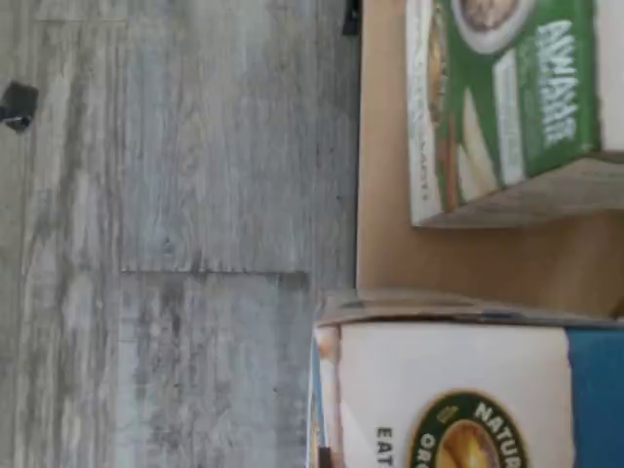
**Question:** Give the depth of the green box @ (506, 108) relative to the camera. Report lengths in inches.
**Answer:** 6.8 inches

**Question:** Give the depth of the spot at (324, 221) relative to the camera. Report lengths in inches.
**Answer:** 16.2 inches

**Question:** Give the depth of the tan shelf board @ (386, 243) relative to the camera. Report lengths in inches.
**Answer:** 13.1 inches

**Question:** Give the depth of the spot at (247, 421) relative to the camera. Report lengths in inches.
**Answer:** 15.9 inches

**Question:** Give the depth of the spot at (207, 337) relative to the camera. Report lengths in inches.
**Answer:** 16.0 inches

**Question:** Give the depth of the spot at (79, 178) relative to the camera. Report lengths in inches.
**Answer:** 16.3 inches

